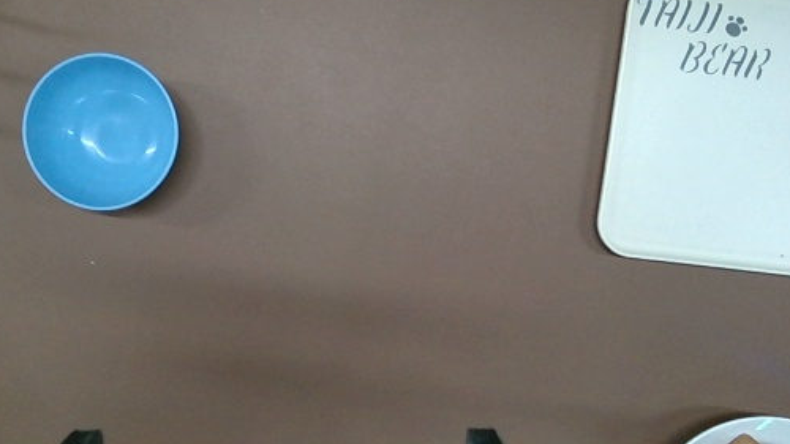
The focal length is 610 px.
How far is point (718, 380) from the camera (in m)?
0.584
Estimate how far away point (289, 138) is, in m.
0.572
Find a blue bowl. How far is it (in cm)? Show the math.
Pixel: (101, 128)
Endpoints: (22, 131), (177, 131)
Size in pixels = 177 - 22 = 155 px
Physical size ≈ 13.1 cm
Depth = focal length · physical size / size in pixels = 610 · 13.1 / 155 = 51.6 cm
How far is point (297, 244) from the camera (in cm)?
57.8
